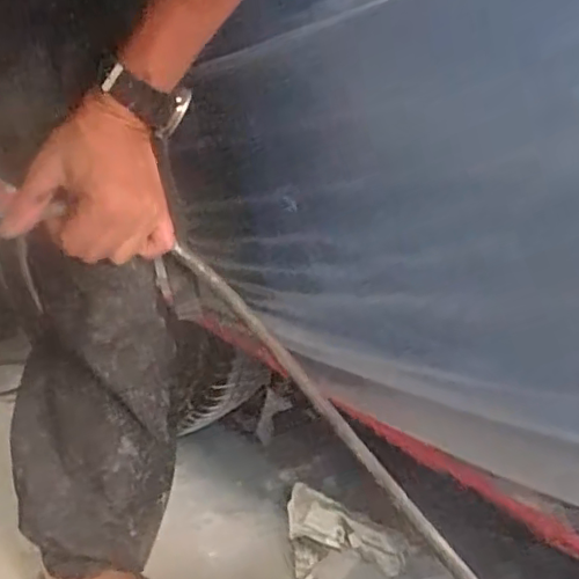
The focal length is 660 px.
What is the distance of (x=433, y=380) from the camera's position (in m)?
0.611

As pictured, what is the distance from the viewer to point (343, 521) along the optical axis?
899 mm

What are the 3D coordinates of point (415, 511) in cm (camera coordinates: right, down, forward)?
(9.6, 17.1, 52.3)

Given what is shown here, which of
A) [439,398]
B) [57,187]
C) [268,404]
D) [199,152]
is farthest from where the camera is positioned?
[268,404]

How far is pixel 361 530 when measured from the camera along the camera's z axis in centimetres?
89.7

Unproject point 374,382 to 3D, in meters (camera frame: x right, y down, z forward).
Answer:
(0.079, 0.088, 0.633)

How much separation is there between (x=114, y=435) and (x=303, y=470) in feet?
1.491

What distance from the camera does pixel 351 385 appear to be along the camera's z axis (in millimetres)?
643

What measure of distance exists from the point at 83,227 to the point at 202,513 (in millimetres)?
570

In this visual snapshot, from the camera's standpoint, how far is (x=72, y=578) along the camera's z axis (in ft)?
2.251

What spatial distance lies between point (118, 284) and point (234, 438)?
583 mm

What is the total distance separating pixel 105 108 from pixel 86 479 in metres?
0.369

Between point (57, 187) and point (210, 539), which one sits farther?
point (210, 539)

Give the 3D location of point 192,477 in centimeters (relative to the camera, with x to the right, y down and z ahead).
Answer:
(-14.0, 27.0, 94.8)

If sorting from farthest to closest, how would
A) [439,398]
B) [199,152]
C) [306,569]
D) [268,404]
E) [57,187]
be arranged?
[268,404] → [306,569] → [199,152] → [439,398] → [57,187]

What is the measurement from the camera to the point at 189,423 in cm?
89.1

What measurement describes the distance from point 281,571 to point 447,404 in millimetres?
404

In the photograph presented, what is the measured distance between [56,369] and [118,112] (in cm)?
25.8

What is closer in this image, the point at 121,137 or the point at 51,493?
the point at 121,137

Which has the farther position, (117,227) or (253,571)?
(253,571)

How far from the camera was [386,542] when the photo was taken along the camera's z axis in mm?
896

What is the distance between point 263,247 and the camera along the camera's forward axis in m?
0.673

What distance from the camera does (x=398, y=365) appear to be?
0.626m
